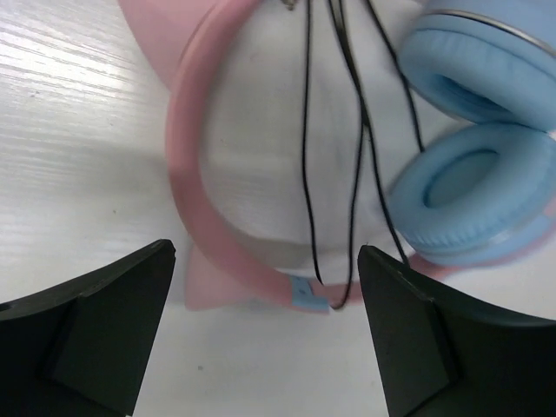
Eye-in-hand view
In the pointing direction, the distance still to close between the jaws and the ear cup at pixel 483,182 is three centimetres.
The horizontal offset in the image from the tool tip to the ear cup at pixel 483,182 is ten centimetres to the right.
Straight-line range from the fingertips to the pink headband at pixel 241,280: four centimetres.
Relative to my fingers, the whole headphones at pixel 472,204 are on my right.
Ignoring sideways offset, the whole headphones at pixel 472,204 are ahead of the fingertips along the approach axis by two centimetres.
